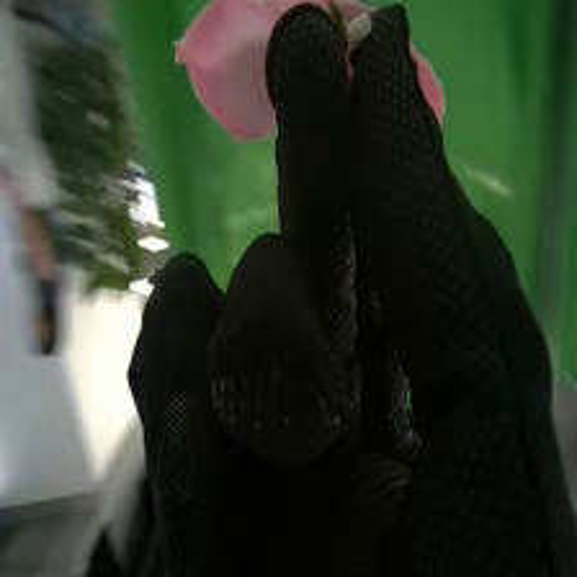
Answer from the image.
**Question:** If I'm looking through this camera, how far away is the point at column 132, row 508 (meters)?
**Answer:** Approximately 2.857 m

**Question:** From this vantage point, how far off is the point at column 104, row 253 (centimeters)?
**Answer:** Approximately 265.2 cm

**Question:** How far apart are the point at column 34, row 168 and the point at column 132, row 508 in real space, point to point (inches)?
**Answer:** Approximately 75.5 in

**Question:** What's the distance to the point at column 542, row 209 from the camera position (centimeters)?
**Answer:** Approximately 117.0 cm

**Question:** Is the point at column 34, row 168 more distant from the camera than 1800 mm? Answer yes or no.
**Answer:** Yes

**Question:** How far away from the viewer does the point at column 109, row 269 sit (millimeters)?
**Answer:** Approximately 2675 mm

